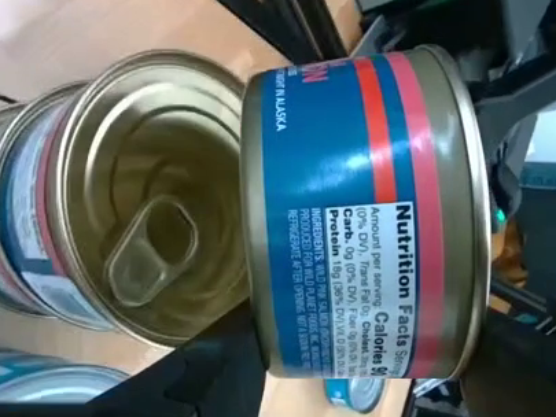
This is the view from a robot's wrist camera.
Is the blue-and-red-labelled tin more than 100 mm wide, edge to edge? No
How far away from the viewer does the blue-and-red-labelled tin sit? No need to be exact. 79 mm
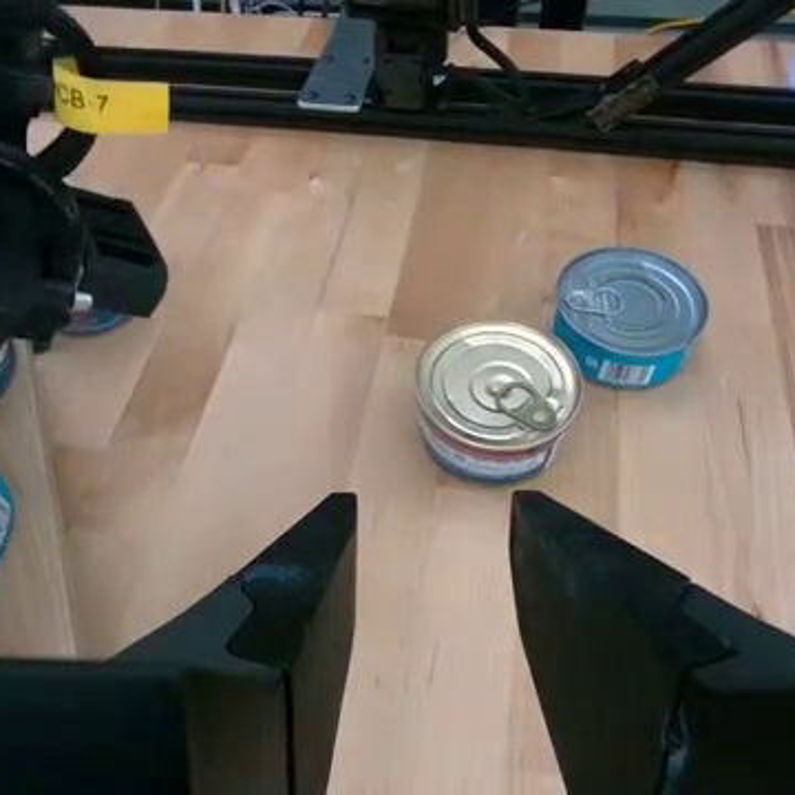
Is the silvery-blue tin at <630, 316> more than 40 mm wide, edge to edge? Yes
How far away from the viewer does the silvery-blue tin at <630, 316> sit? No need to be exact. 404 mm
